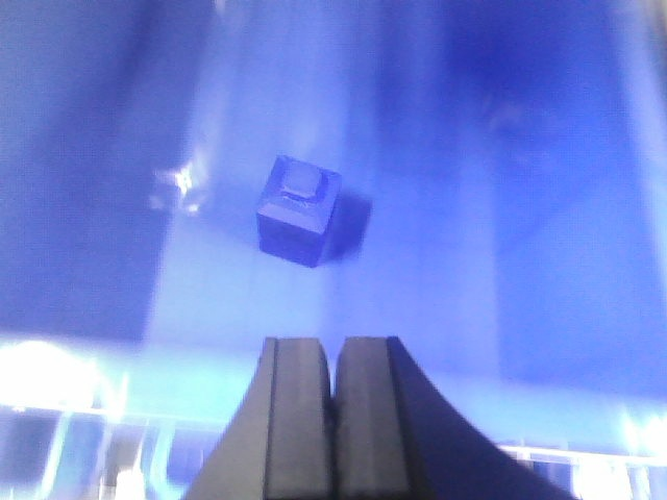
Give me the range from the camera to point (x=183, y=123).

421 millimetres

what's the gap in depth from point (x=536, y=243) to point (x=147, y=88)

81 millimetres

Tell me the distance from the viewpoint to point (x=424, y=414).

83 millimetres

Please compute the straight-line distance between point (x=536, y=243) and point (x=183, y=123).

284 millimetres

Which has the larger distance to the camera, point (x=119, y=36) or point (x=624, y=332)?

Point (x=119, y=36)

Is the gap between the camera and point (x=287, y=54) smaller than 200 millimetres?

No

